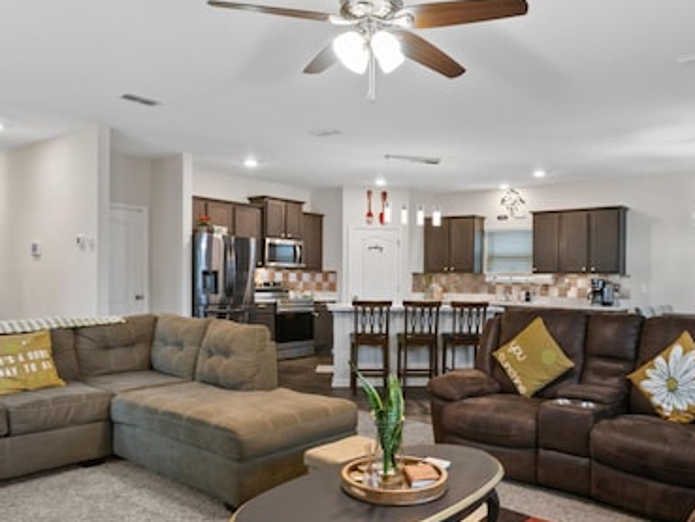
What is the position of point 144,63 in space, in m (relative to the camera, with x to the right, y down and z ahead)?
(-1.37, -1.35, 4.13)

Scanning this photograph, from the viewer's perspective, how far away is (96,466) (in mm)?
4175

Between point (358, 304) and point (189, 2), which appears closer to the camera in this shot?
point (189, 2)

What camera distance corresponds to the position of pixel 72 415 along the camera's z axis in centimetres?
406

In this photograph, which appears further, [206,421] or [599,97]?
[599,97]

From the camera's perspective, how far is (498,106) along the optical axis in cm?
486

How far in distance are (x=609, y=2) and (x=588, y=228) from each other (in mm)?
6038

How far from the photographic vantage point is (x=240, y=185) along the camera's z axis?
9296 mm

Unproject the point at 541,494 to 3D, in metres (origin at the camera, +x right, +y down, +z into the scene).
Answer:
(1.15, 1.37, 3.57)

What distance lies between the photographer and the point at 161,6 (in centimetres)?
319

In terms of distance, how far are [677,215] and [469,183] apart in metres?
3.03

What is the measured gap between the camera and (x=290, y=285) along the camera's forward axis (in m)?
10.2

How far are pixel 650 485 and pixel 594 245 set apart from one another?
5.79m

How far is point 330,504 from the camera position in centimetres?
240

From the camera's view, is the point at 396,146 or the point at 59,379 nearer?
the point at 59,379

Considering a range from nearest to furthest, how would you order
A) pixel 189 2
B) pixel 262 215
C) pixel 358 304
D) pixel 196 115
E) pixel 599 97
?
pixel 189 2, pixel 599 97, pixel 196 115, pixel 358 304, pixel 262 215

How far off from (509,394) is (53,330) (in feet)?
10.8

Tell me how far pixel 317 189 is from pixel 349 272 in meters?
1.57

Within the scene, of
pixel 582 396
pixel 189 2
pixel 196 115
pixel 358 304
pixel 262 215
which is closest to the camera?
pixel 189 2

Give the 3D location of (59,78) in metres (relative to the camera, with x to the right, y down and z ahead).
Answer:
(-2.12, -1.36, 4.55)

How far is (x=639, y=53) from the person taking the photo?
3.56 metres

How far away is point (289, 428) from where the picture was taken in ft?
11.7

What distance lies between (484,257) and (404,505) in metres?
7.98
